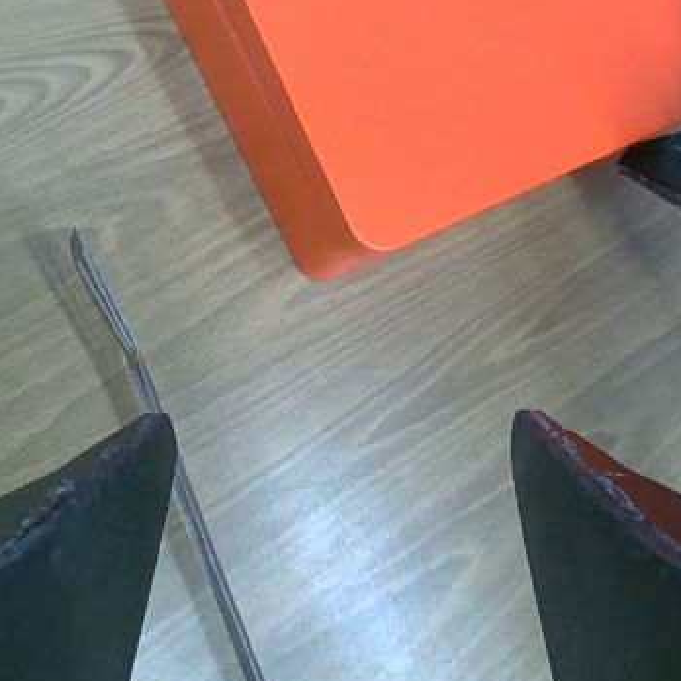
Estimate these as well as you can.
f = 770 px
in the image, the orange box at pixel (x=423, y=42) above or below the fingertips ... above
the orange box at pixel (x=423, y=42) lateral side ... right
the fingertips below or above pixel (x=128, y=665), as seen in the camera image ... above
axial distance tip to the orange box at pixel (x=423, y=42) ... 22.1 cm
